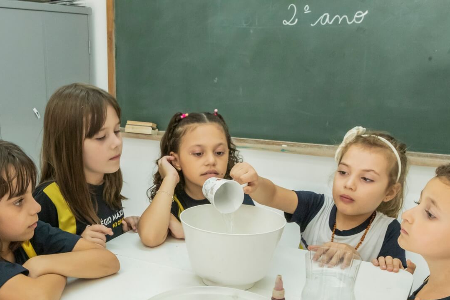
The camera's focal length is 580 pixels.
Operator: How wide should I open the fingers to get around the girl with white headband at (x=348, y=200), in metres? Answer in JSON.
Robot: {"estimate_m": 0.29}
Operator: I'd like the distance from the camera to the white measuring cup. In metres, please. Answer in JSON.
Robot: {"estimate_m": 1.23}
Operator: The white measuring cup: how wide, in metres? Answer in JSON.
Robot: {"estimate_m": 0.07}
Operator: In three-dimensional space, how far apart are the white fabric headband at (x=362, y=132) and the clear drinking glass at (x=329, y=288), in metres? Answer in JSON.
Robot: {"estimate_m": 0.62}
Operator: Which is the more distant of the white fabric headband at (x=362, y=132) and the clear drinking glass? Answer in JSON.
Robot: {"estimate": "white fabric headband"}
Operator: Distance of the white measuring cup at (x=224, y=194) relative to the girl with white headband at (x=348, y=200), in metres? Answer in JSON.
Robot: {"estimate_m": 0.36}
Operator: Tell me the distance from the camera to the girl with white headband at (x=348, y=200). In metres, please. Answer in JSON.
Robot: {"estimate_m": 1.39}
